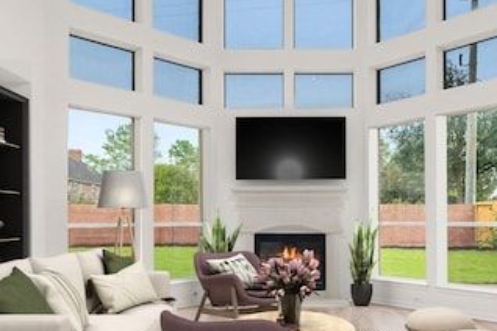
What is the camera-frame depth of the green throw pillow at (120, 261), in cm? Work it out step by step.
Opposite edges: (101, 260), (135, 260)
Physical size parallel to the image plane ≈ 27.6 cm
Apparent size = 135 − 101 = 34 px
Focal length ≈ 650 px
Distance from the camera = focal length × physical size ÷ apparent size = 650 × 27.6 ÷ 34 = 527.6 cm
